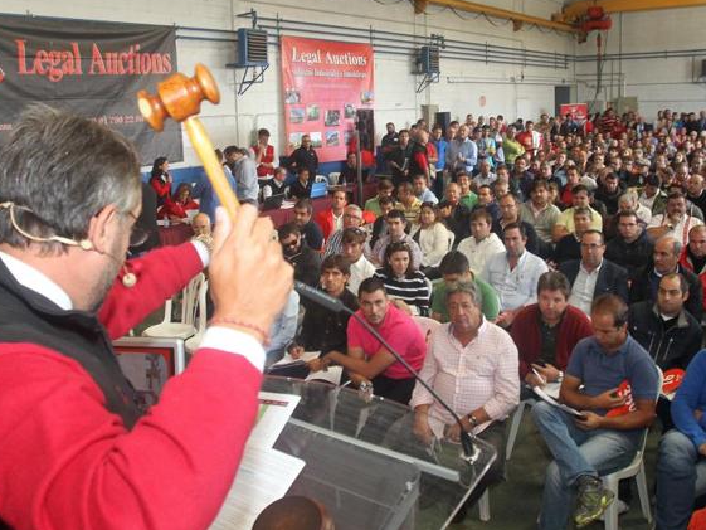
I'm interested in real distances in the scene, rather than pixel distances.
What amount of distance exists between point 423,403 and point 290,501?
2187 millimetres

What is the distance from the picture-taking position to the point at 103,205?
0.98m

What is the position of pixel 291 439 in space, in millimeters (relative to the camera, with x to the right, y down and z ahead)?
(-137, 388, 1457)

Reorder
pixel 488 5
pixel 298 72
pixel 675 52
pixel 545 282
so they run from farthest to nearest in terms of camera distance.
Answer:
pixel 675 52
pixel 488 5
pixel 298 72
pixel 545 282

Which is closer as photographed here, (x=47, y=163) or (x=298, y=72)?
(x=47, y=163)

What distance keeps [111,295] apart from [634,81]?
21.6 metres

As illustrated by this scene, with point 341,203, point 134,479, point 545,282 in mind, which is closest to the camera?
point 134,479

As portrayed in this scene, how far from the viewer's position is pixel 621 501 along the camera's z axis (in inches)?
131

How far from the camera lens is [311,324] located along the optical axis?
14.8 ft

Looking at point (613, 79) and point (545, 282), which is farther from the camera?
point (613, 79)

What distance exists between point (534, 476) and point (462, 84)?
1277 centimetres

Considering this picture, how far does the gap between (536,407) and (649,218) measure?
4.29 metres

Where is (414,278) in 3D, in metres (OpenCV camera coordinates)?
(0.48, 0.11, 5.09)

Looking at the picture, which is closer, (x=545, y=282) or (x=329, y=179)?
(x=545, y=282)

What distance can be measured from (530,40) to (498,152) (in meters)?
6.40

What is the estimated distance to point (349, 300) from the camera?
14.3 ft

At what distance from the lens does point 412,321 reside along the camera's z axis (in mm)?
3959

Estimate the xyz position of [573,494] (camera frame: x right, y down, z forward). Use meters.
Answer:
(0.99, 1.02, 2.90)

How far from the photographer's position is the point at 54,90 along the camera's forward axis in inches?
283

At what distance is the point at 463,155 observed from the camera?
12.1 metres

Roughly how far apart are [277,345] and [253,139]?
20.4 feet

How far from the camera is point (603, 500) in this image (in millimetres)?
2809

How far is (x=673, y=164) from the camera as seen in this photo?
9618 millimetres
